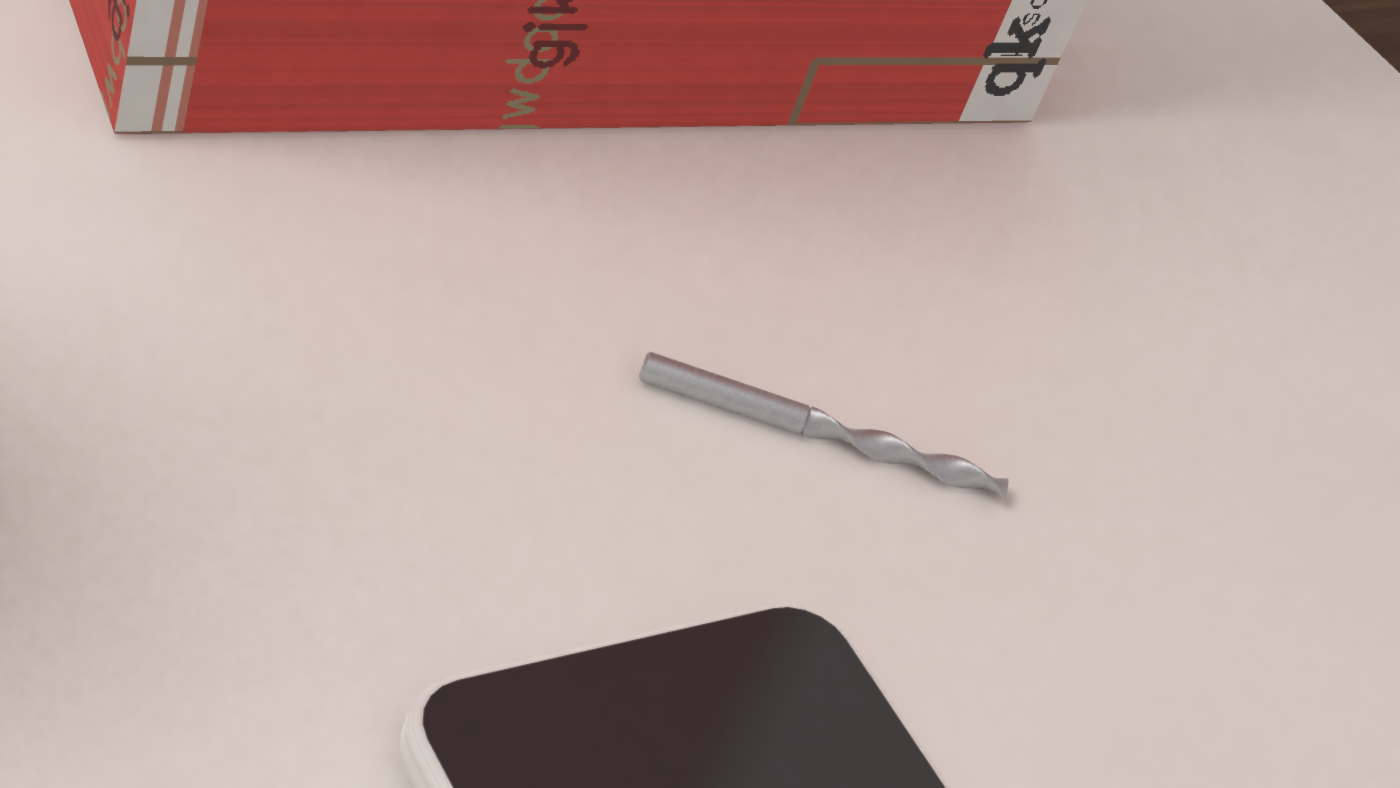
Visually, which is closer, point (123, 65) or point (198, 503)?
point (198, 503)

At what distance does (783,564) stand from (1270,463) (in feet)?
0.361

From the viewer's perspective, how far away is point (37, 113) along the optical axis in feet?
1.473

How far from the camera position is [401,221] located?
0.456 m

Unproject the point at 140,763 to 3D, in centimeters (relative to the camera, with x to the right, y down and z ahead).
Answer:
(-7.8, 5.1, 35.5)

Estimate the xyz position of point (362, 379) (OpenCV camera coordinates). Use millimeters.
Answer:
(-56, -2, 424)

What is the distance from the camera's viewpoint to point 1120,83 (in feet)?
1.838

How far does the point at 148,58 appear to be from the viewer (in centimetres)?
44.1

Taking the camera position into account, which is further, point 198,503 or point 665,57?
point 665,57

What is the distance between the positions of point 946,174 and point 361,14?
129mm

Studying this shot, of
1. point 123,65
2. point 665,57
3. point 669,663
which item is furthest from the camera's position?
point 665,57

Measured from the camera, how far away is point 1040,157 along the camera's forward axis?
0.530 m

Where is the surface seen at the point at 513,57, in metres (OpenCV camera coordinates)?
(-0.034, -0.062, 0.471)

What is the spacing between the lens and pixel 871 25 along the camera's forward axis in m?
0.499

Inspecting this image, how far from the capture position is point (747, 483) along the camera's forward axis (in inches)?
17.00

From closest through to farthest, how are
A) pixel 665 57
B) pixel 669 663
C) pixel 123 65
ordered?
1. pixel 669 663
2. pixel 123 65
3. pixel 665 57

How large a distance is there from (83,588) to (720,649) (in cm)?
9.6

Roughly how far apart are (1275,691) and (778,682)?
96 millimetres

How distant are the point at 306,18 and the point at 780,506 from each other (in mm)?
120

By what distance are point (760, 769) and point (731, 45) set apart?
0.548 ft

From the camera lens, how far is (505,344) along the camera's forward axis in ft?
1.444

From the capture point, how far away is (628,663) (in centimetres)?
38.3

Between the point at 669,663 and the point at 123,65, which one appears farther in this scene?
the point at 123,65
